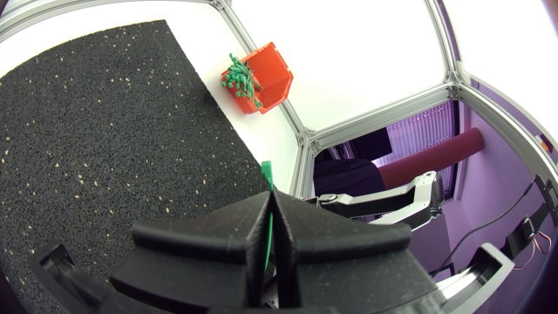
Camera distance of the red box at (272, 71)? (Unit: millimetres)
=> 634
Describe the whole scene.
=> A black gripper with a green item between its fingers is over a work area with a speckled black mat and white panels in a metal frame. An orange-red bin holding green pieces sits beside the mat. Beyond the frame is a purple-tinted room with a window with blinds.
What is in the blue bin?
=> The bin is orange-red rather than blue, and it has green stringy or twig-like items in it.
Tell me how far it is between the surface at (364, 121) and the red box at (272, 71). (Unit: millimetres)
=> 417
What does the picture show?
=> A dark gripper holds something green next to a speckled black mat, with an orange-red bin of green items nearby.
